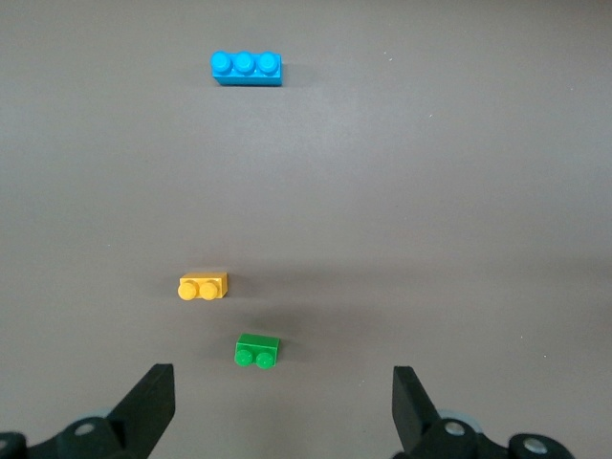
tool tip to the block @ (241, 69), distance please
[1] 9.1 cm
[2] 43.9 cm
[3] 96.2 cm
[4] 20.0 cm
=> [2]
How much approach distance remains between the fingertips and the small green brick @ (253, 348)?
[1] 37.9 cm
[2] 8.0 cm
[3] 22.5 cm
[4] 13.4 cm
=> [1]
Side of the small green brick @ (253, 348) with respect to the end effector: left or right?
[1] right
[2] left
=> [2]
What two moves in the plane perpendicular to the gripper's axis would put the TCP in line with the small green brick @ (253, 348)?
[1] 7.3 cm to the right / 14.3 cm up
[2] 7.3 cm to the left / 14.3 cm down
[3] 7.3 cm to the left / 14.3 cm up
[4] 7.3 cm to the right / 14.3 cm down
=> [2]
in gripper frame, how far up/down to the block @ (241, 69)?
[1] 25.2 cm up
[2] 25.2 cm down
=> [1]
